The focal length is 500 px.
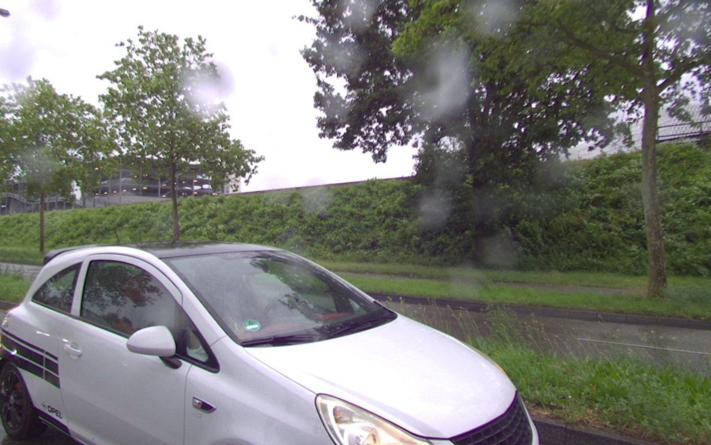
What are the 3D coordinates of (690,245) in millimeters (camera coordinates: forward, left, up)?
(21327, -12937, -874)

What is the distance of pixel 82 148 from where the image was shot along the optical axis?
105 ft

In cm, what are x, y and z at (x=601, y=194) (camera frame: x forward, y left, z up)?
(2635, -1196, 132)

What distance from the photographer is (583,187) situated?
79.7 ft

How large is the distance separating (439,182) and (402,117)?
5.07m

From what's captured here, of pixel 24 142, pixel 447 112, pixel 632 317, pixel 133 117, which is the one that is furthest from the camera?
pixel 24 142

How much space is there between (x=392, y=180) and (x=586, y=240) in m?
15.4

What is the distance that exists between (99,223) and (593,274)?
53779mm

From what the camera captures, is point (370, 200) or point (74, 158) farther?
point (370, 200)

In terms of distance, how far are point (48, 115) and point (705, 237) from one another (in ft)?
113

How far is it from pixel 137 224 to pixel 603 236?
139 feet

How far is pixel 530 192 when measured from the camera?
23.4 m

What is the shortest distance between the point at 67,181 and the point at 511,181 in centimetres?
2552

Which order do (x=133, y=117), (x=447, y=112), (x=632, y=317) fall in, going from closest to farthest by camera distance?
(x=632, y=317), (x=447, y=112), (x=133, y=117)

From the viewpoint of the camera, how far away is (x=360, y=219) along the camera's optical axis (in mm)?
34174

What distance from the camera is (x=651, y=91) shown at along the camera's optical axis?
12160mm

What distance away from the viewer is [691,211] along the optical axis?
23.2 metres

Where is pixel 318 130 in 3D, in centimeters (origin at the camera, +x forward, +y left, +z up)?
(2432, 182, 433)

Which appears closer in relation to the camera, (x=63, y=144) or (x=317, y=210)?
(x=63, y=144)

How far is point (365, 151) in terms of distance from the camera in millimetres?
26433

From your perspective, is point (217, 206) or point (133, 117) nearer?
point (133, 117)

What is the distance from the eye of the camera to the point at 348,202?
37521 mm

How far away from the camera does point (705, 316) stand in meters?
10.2
